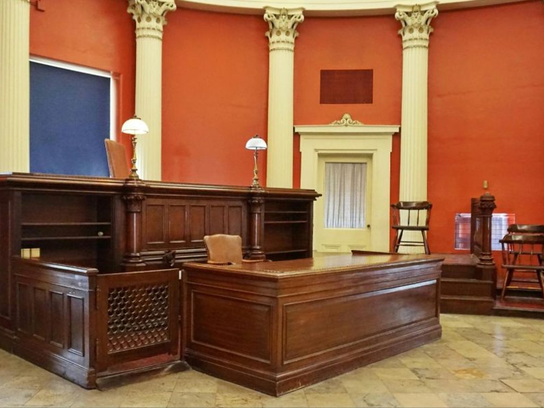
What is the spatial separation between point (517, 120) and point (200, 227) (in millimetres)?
5783

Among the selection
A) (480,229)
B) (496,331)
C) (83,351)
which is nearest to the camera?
(83,351)

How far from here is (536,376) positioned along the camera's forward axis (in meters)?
4.10

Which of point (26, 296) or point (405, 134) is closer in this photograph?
point (26, 296)

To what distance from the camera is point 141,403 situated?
10.7 ft

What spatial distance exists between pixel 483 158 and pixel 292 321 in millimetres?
6537

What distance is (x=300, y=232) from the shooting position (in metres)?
7.64

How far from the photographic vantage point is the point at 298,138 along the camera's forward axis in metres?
9.48

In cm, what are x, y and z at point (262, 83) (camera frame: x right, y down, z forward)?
(-17, -216, 944)

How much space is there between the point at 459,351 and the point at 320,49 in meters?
6.30

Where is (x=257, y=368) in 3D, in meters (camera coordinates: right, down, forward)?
(-0.10, 1.12, 3.60)

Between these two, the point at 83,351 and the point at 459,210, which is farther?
the point at 459,210

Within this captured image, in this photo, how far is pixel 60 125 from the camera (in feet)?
25.5

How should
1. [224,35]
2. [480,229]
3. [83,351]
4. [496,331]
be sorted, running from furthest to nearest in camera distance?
[224,35], [480,229], [496,331], [83,351]

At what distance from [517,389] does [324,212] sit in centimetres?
605

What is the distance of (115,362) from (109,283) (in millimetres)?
555

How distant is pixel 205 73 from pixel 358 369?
21.0 feet

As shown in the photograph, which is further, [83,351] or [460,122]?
[460,122]

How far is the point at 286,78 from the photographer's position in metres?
9.28

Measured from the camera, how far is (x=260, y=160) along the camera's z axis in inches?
369

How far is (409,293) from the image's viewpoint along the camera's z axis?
16.0 feet

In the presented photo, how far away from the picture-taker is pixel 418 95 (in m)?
9.08

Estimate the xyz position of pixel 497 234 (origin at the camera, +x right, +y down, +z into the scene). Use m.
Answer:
(3.72, 0.50, 8.91)
